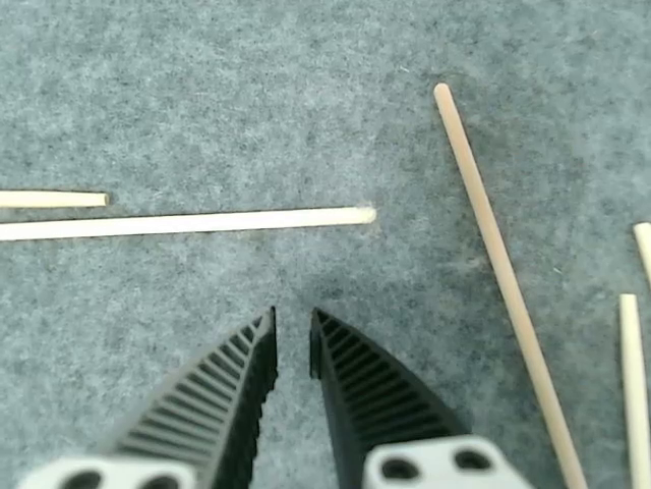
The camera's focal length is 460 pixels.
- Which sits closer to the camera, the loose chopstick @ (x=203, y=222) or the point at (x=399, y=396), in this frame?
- The point at (x=399, y=396) is closer.
